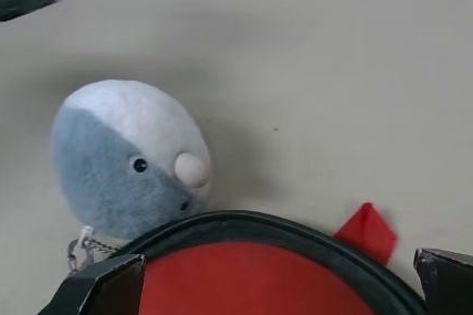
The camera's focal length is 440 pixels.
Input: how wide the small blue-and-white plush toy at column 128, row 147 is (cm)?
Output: About 6.6 centimeters.
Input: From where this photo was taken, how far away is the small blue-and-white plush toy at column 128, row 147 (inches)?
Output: About 7.1 inches.
